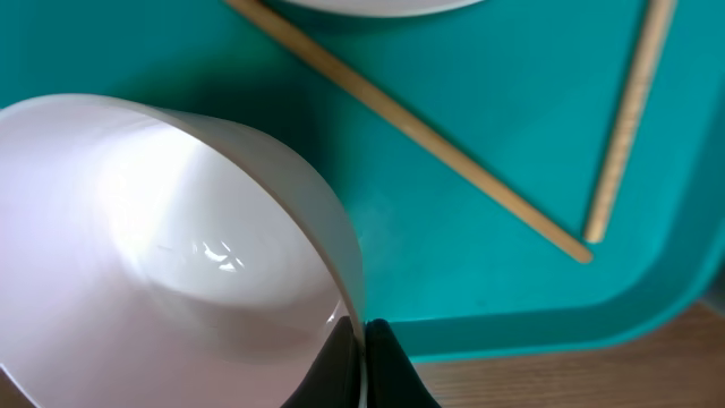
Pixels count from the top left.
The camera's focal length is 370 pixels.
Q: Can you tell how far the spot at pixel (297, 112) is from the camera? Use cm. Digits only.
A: 14.0
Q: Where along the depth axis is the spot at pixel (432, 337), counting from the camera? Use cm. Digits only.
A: 18.5
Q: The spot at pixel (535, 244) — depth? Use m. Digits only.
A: 0.171
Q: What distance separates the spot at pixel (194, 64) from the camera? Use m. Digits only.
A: 0.131
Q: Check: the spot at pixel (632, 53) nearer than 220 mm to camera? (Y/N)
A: Y
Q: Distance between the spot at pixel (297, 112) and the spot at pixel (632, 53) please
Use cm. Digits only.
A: 12.7
